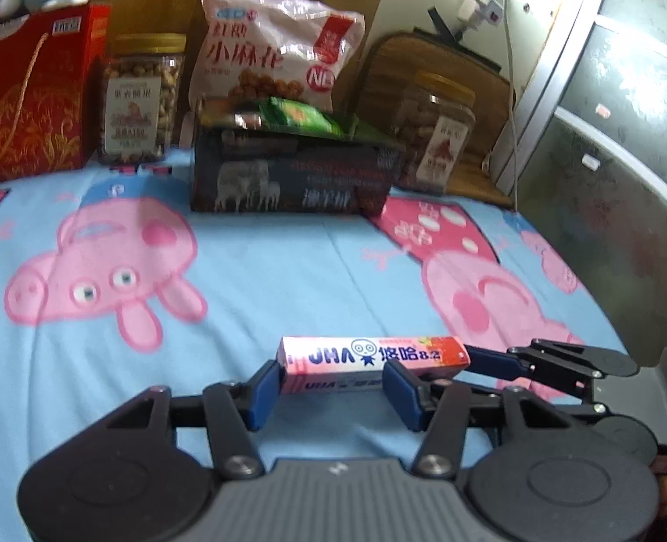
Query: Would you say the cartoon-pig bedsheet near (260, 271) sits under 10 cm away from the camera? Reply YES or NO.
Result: NO.
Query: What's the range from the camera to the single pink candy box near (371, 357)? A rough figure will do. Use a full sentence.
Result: The distance from the camera to the single pink candy box near (371, 357) is 16 cm.
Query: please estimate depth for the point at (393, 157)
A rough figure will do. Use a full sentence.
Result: The z-distance from the camera to the point at (393, 157) is 31 cm.
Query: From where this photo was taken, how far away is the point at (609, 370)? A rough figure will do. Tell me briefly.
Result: The point at (609, 370) sits 14 cm from the camera.
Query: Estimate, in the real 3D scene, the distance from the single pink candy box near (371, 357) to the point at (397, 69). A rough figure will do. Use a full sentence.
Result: Between the single pink candy box near (371, 357) and the point at (397, 69), the distance is 49 cm.
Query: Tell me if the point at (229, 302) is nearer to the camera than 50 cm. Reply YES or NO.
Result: YES.
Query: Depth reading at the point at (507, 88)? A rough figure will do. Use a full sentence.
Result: The distance from the camera to the point at (507, 88) is 54 cm.
